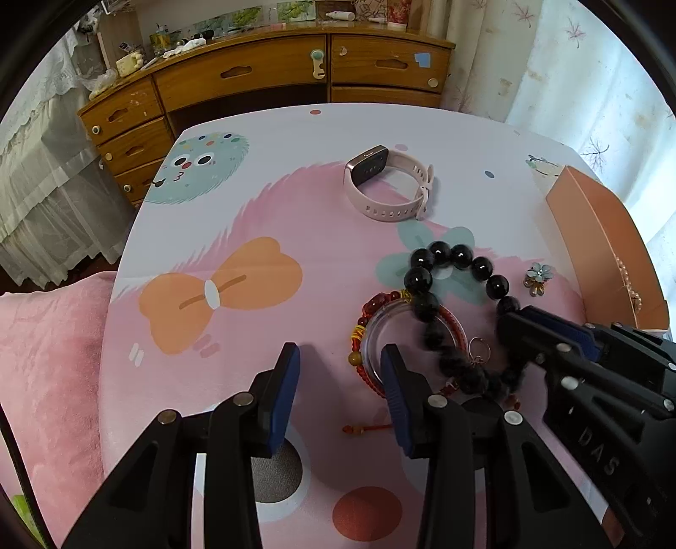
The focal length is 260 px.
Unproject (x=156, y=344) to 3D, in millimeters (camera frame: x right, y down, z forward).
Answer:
(-110, 35, 128)

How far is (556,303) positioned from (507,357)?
0.234ft

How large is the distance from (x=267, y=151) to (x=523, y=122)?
1.624 feet

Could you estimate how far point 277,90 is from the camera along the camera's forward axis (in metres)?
0.553

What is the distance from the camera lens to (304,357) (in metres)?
0.128

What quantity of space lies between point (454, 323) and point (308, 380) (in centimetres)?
8.4

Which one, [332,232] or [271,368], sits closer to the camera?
[271,368]

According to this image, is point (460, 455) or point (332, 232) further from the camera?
point (332, 232)

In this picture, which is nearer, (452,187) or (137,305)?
(137,305)

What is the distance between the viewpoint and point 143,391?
11.4cm

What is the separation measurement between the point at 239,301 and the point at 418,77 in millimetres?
766

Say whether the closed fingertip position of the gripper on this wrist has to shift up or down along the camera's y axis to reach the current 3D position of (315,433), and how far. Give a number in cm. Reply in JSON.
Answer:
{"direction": "down", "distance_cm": 3.6}

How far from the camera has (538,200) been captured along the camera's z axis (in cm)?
19.3

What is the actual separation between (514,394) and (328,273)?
133 mm

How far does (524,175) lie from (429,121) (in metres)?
0.127

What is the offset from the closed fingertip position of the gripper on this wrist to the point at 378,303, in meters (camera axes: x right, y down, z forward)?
(0.022, -0.026, 0.002)

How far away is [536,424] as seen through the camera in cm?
10.4

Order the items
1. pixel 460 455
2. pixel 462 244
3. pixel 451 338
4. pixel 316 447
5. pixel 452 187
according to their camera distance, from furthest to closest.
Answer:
pixel 452 187, pixel 462 244, pixel 451 338, pixel 316 447, pixel 460 455

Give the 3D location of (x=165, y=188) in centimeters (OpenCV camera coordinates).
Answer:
(-15.9, -9.1, 19.1)

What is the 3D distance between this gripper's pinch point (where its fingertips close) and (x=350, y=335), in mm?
13

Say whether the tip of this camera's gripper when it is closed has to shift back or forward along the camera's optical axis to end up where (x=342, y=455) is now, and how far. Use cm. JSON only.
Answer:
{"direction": "back", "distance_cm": 2.5}

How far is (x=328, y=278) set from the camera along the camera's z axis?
0.149 m

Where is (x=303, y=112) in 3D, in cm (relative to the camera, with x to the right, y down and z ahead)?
(-3.7, -19.9, 24.9)

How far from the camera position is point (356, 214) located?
173 mm

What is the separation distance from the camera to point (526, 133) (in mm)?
273

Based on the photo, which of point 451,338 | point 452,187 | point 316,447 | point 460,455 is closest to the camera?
point 460,455

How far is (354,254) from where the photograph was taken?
0.157 m
